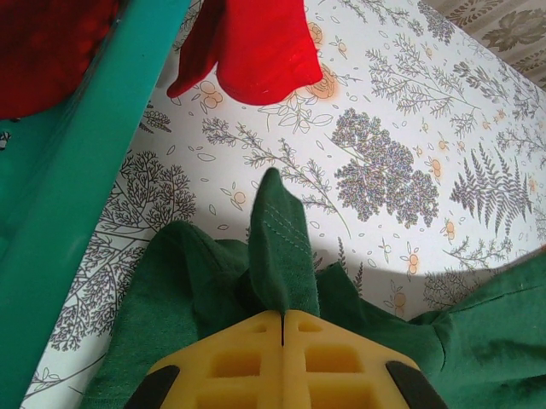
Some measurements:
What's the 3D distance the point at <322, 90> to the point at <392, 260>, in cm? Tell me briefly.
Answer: Estimated: 14.5 cm.
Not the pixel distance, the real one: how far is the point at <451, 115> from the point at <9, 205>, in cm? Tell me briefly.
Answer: Just about 36.5 cm.
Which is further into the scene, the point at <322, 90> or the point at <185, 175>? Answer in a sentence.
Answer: The point at <322, 90>, it's more distant.
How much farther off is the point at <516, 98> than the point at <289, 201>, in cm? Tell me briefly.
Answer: Around 30.0 cm deeper.
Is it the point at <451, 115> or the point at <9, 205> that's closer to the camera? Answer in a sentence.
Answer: The point at <9, 205> is closer.
